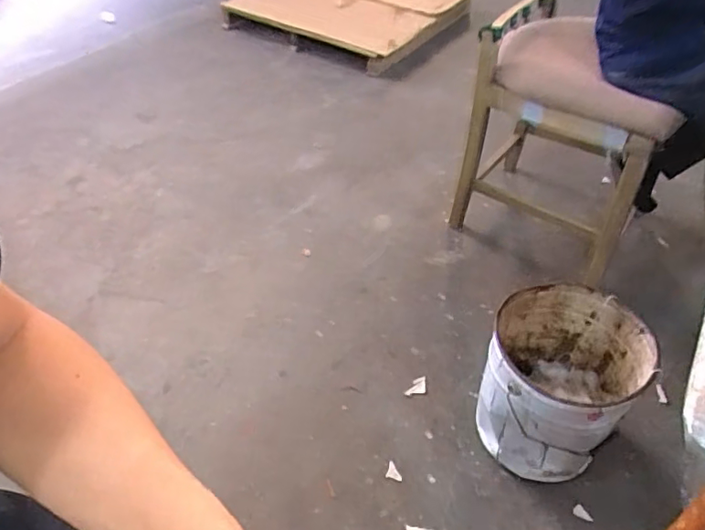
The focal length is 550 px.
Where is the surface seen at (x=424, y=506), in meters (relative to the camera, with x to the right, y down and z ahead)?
(0.153, 0.516, 1.169)

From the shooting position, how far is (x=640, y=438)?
1.21 meters

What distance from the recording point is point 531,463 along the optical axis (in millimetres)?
1177

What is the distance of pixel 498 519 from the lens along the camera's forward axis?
1.13 metres

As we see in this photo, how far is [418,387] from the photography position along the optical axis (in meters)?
1.37

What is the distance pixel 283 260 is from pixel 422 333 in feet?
1.64

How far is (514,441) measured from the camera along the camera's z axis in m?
1.18

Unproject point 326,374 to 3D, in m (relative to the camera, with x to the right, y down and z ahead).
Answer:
(-0.068, 0.285, 1.430)

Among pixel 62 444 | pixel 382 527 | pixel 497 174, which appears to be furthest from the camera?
pixel 497 174

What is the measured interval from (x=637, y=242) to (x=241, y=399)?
1.25 metres

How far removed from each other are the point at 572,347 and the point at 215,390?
87.8 cm

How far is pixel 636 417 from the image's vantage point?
4.150 ft

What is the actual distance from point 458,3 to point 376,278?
161.0 centimetres

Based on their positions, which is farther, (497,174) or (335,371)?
(497,174)

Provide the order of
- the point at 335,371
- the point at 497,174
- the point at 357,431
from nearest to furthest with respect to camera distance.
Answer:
1. the point at 357,431
2. the point at 335,371
3. the point at 497,174

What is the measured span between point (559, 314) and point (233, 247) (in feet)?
3.37

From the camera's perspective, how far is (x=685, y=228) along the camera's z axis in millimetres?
1700

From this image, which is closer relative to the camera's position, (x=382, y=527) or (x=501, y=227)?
(x=382, y=527)

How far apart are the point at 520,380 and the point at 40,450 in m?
0.87

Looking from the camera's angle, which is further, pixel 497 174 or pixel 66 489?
pixel 497 174

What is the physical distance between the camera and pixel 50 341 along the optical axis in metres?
0.33

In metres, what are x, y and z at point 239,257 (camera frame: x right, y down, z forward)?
(-0.355, -0.024, 1.721)

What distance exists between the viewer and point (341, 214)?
185.5 cm
